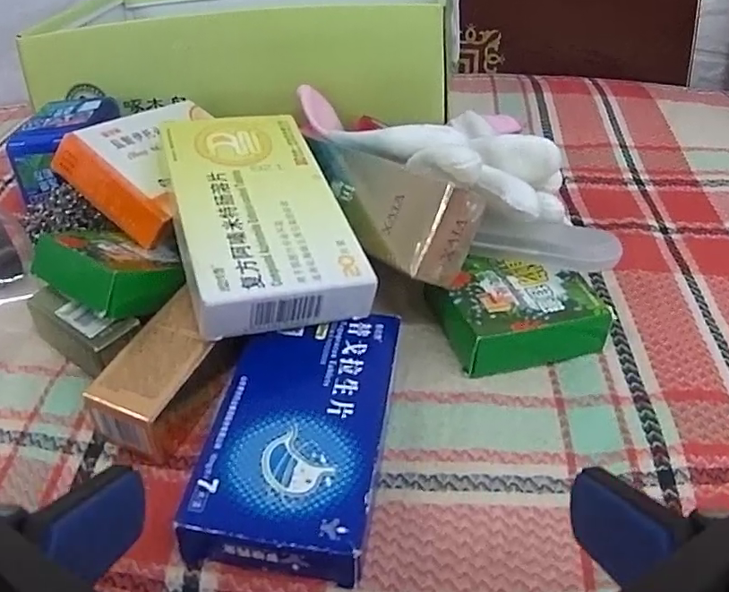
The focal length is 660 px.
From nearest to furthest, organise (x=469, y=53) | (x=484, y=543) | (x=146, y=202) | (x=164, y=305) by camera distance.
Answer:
(x=484, y=543) → (x=164, y=305) → (x=146, y=202) → (x=469, y=53)

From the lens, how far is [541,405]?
24.3 cm

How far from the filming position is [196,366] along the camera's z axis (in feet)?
0.762

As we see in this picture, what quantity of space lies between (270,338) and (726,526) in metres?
0.190

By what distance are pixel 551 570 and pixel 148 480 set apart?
0.449 feet

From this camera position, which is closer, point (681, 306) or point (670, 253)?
point (681, 306)

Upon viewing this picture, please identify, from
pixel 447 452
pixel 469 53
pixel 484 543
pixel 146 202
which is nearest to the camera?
pixel 484 543

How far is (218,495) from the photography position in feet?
0.623

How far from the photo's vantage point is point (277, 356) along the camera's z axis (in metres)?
0.241

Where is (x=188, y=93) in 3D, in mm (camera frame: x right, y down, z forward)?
(-106, -123, 383)

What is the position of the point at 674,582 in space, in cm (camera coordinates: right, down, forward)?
(3.8, 3.4, 6.9)

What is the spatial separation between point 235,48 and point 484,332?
22.7cm

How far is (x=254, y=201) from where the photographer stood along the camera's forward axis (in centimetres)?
26.6

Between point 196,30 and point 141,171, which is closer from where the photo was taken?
point 141,171

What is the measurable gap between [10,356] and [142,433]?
103 millimetres

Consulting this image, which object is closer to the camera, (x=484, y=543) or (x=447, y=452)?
(x=484, y=543)

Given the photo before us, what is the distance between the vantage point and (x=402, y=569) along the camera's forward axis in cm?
18.9

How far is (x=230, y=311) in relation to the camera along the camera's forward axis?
0.229 metres

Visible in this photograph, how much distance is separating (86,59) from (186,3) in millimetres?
154

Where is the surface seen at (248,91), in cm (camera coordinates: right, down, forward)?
(-6.8, -12.1, 37.8)

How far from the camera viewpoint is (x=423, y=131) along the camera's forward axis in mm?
285

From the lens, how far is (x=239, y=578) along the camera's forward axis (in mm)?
186

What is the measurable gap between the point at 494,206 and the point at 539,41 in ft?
1.011
